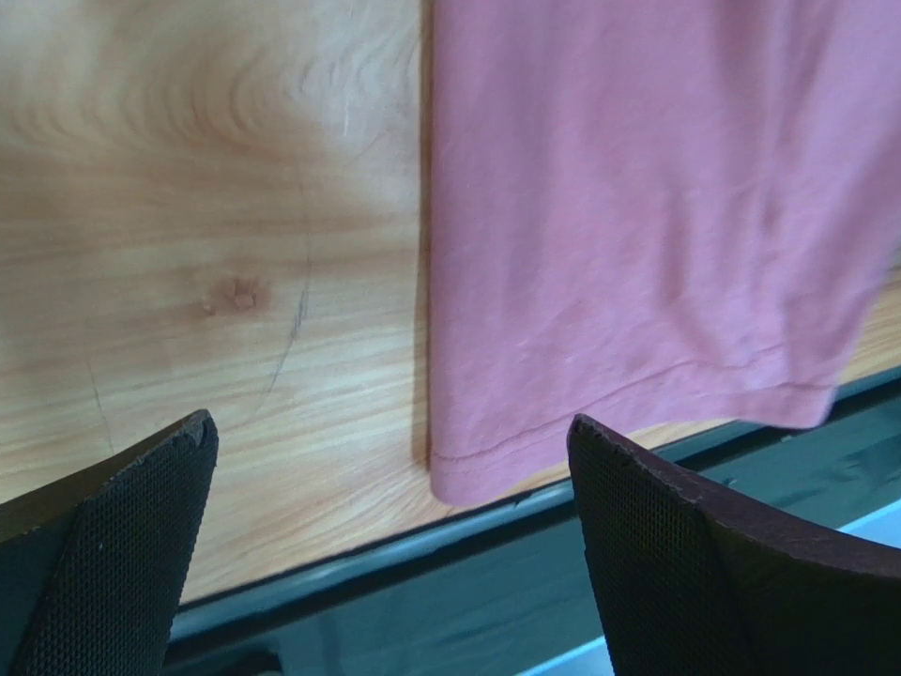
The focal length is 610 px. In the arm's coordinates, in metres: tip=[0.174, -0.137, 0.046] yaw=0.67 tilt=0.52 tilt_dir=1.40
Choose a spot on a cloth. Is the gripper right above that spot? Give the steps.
Cloth: pixel (690, 144)
Where the gripper would land: (339, 345)
Gap right in the image ≈ 0.116 m
Gap up in the image ≈ 0.050 m
Image right, in the arm's axes = (cos(yaw), sin(yaw)) = (cos(0.67), sin(0.67)) = (0.784, 0.621)
Image up, in the arm's axes = (-sin(yaw), cos(yaw)) = (-0.621, 0.784)
Move = gap right × image right + gap up × image up = 0.116 × (0.784, 0.621) + 0.050 × (-0.621, 0.784) = (0.060, 0.111) m
New position = tip + move = (0.174, -0.137) + (0.060, 0.111) = (0.234, -0.026) m
Length of the move = √(0.060² + 0.111²) = 0.126 m
Lined up (within 0.02 m)? 0.126 ≥ 0.02, so no
